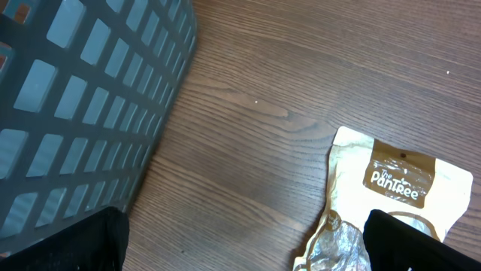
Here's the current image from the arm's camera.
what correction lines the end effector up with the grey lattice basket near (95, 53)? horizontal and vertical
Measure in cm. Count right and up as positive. [-8.9, 5.2]
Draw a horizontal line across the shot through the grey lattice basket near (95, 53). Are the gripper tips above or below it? Below
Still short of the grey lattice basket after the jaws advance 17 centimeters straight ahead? Nope
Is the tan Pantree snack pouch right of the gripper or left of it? right
